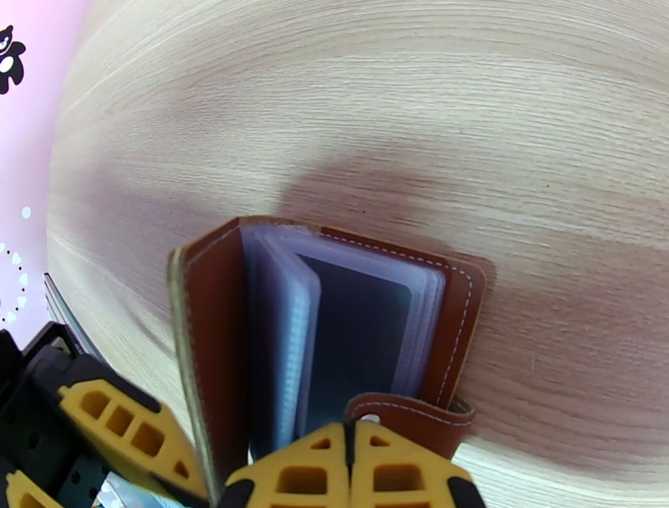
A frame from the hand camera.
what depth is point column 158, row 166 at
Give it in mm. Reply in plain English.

Looks like 179 mm.

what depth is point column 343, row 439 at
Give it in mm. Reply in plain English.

Looks like 79 mm.

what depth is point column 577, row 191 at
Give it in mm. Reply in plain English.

Looks like 79 mm.

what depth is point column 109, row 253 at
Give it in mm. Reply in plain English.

Looks like 235 mm.

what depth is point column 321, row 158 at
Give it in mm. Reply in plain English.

Looks like 120 mm.

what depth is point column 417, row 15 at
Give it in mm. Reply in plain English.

Looks like 94 mm.

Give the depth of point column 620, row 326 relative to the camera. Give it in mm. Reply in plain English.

Its depth is about 75 mm.

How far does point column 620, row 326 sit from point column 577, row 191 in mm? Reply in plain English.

Around 40 mm, point to point.

